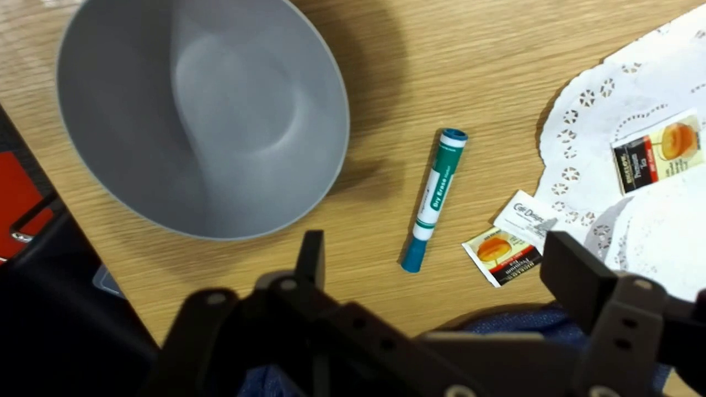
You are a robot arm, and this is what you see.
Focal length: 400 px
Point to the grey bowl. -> x=243, y=100
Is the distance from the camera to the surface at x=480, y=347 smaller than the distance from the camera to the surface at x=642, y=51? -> Yes
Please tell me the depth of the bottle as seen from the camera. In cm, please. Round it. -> Not in this picture
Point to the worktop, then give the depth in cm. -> x=485, y=71, 30 cm
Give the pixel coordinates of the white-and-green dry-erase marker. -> x=434, y=201
